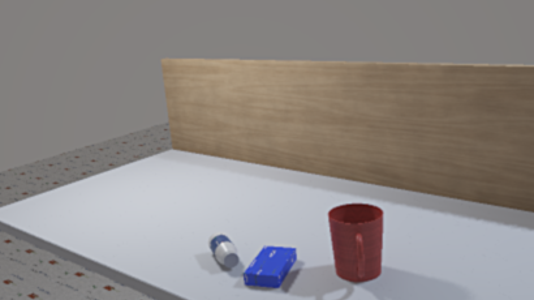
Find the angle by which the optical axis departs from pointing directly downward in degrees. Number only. 74
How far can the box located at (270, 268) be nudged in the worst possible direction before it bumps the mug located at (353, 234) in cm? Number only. 8
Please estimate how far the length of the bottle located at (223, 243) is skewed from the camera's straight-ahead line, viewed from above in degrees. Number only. 18
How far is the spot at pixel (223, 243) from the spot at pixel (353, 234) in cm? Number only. 27
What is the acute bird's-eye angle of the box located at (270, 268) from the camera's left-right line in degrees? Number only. 71
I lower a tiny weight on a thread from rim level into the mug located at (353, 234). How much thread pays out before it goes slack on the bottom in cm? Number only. 11
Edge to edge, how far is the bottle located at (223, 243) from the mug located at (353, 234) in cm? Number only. 18
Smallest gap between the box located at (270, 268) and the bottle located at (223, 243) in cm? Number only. 3
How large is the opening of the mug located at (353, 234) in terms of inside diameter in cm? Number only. 9
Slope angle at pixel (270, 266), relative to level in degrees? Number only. 0
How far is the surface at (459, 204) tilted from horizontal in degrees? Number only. 1
